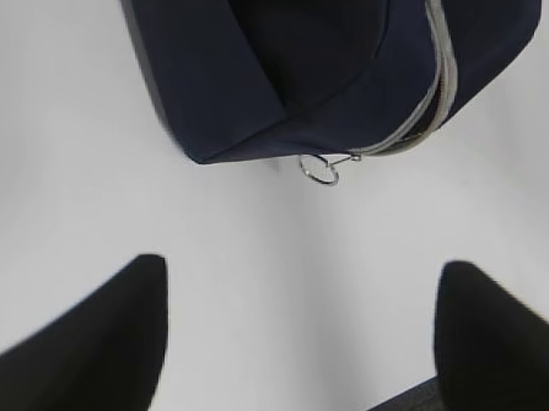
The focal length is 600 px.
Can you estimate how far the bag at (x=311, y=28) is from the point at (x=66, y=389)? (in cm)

21.1cm

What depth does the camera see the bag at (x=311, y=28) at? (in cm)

25.6cm

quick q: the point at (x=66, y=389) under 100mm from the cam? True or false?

true

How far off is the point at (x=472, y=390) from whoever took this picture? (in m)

0.103m

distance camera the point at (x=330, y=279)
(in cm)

44.8cm

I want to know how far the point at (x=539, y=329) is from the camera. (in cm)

9.1cm

